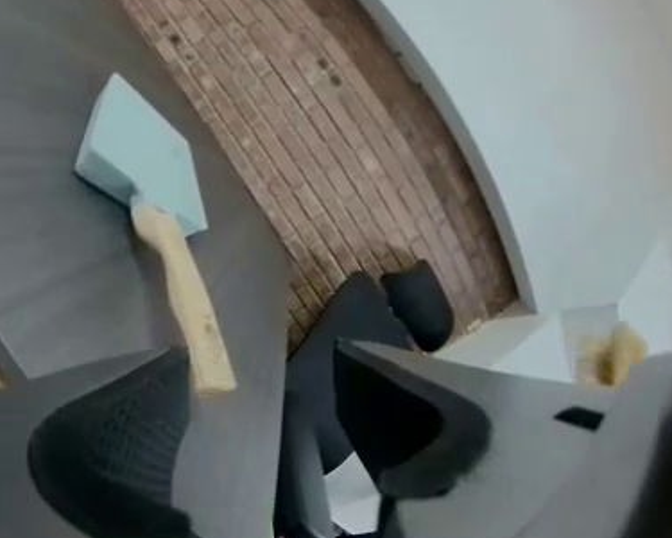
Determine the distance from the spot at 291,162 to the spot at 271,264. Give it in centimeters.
Around 37.6 cm.

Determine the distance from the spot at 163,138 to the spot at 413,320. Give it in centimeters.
Around 89.2 cm.

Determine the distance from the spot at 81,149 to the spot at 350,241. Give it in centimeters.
Around 81.4 cm.

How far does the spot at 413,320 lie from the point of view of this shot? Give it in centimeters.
That's 94.7 cm.

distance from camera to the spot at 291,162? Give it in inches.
The depth is 31.5 in.

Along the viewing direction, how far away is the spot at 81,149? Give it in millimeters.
Estimated at 150 mm.

